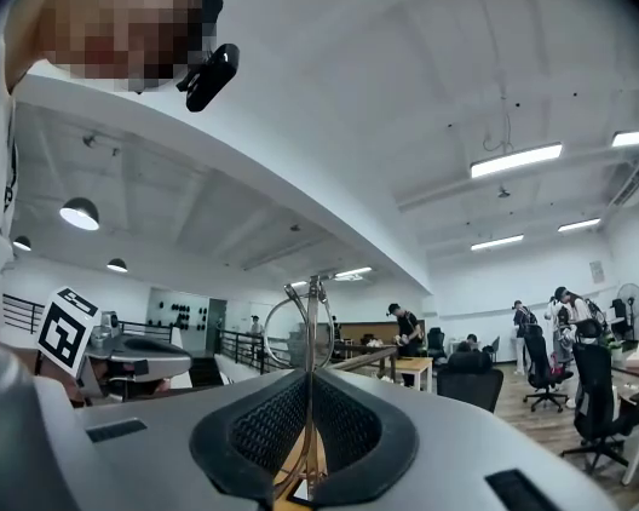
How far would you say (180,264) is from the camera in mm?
5185

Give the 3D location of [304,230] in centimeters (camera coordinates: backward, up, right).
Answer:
(-450.5, 61.5, -37.2)

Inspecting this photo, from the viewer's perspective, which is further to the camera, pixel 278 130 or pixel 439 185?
pixel 439 185

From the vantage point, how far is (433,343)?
14.549ft

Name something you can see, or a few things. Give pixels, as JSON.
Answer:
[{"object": "glasses", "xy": [295, 316]}]

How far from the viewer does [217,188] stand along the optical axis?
3164 millimetres

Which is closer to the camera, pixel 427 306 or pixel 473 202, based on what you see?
pixel 473 202

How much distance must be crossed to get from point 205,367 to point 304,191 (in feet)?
21.762

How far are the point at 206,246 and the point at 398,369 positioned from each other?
608.5cm

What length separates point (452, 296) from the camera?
4.616 m

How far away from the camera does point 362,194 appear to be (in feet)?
7.159

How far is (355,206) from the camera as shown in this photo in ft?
6.289

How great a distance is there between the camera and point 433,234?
4457 millimetres

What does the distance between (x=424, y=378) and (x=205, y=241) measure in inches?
279.58

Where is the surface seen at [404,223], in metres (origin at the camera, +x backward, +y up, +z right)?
(-3.701, 0.704, 1.803)

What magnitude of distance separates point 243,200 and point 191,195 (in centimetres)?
112.4

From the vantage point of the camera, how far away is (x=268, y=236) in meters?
4.848

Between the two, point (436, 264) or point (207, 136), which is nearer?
point (207, 136)
